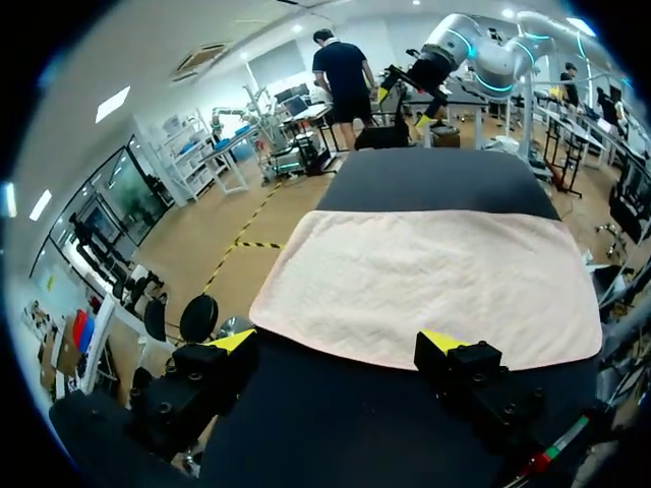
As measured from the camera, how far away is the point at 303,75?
126.25 inches

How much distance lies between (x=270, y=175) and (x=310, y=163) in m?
0.594

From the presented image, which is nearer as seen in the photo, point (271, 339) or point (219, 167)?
point (271, 339)

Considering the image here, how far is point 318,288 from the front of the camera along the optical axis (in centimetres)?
39.0

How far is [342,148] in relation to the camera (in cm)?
255.5

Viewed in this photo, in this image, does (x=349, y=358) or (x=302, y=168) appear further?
(x=302, y=168)

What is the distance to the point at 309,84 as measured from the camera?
10.914ft

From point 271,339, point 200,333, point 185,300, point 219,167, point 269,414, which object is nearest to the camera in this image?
point 269,414

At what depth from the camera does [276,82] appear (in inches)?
131.30

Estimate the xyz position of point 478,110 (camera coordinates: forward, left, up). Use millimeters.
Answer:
(1083, -1088, 1068)

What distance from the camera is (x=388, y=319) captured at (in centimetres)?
31.9

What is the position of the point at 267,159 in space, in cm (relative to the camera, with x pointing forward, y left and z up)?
(257.1, 88.7, 122.8)

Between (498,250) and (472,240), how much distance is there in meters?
0.061

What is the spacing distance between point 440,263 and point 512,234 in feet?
0.621

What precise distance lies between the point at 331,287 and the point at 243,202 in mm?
2305

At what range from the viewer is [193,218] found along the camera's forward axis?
254.5 cm

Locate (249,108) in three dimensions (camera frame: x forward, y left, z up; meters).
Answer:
(2.199, 1.100, 1.876)

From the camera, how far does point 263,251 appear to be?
5.377 ft

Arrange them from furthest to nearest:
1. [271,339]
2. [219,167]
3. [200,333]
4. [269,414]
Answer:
[219,167] > [200,333] > [271,339] > [269,414]

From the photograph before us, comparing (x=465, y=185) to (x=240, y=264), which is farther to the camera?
(x=240, y=264)

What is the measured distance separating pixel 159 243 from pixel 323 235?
332.4 centimetres

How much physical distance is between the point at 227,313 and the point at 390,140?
6.067 feet

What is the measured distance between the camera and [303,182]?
2198mm
